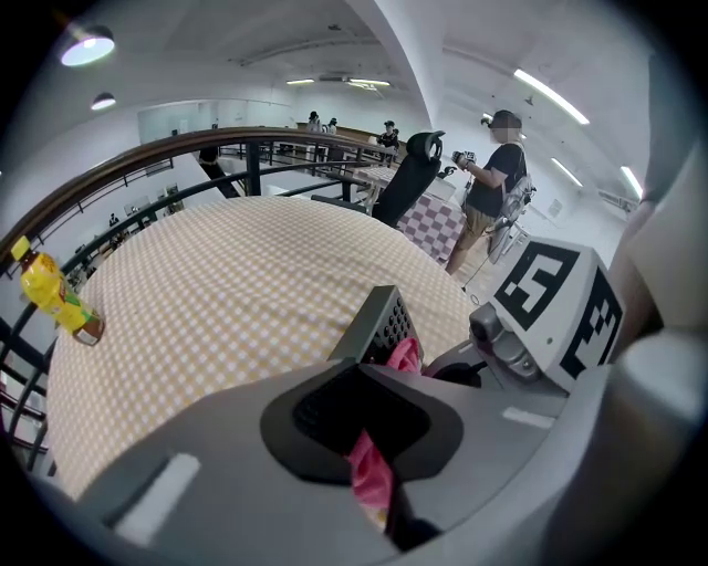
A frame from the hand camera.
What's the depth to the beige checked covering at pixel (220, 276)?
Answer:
Roughly 28.6 cm.
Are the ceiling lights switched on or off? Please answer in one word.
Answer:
On
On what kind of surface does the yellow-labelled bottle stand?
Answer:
It stands on a table covered with a checked cloth.
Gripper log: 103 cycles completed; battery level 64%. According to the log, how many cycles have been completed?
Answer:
103 cycles
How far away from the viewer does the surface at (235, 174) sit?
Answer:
Somewhere near 70.8 cm.
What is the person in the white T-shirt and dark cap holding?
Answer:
The person in the dark cap is wearing a black T-shirt rather than a white one, and is holding a device in front of the body.
